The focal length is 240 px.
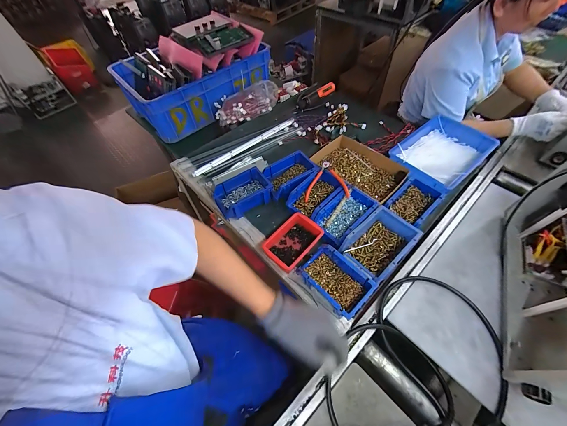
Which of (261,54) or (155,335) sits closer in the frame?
(155,335)

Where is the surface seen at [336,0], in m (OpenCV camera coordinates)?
(0.341, -1.369, 1.539)

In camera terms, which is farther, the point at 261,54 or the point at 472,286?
the point at 261,54

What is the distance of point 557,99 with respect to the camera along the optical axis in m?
0.818

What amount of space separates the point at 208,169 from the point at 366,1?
1575 mm

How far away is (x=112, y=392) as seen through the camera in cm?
18.3

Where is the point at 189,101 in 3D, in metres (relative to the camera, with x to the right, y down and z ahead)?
(-0.373, -0.442, 0.944)

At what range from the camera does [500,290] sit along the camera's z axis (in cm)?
59.6

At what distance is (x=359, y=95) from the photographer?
5.259ft

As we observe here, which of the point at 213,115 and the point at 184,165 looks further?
the point at 213,115

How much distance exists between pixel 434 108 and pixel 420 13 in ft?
3.013

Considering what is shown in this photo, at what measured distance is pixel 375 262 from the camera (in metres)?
0.609

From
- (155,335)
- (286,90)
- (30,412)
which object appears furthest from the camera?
(286,90)

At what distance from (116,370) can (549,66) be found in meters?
1.792

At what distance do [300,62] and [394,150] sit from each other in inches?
65.65

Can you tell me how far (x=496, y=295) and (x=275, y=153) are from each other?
75.6cm

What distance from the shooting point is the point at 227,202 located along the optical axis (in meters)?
0.741

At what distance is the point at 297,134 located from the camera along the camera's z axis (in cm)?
91.7

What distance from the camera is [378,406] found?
48.2 centimetres

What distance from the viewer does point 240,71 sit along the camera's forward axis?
3.314ft

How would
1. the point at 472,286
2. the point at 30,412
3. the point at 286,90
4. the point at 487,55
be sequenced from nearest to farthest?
the point at 30,412 < the point at 472,286 < the point at 487,55 < the point at 286,90

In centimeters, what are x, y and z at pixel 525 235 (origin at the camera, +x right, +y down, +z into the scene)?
(64.5, 5.9, 63.7)

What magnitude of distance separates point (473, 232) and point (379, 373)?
0.480m
